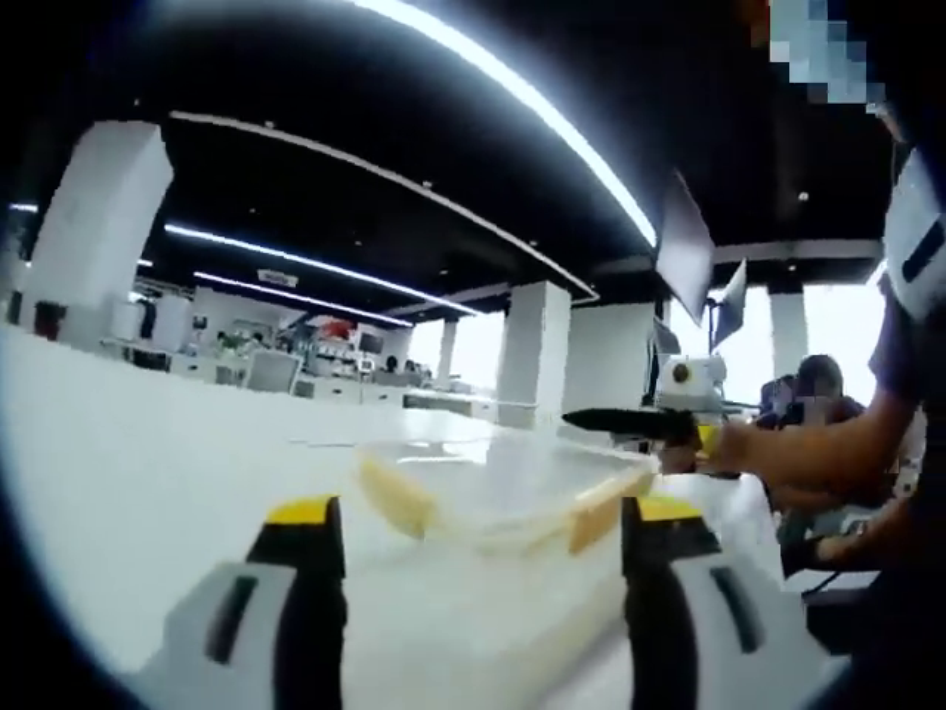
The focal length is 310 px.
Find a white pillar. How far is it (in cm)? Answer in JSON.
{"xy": [540, 309], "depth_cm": 474.2}
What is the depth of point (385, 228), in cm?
363.0
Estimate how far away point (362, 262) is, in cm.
461.0
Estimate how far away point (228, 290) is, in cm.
463.5
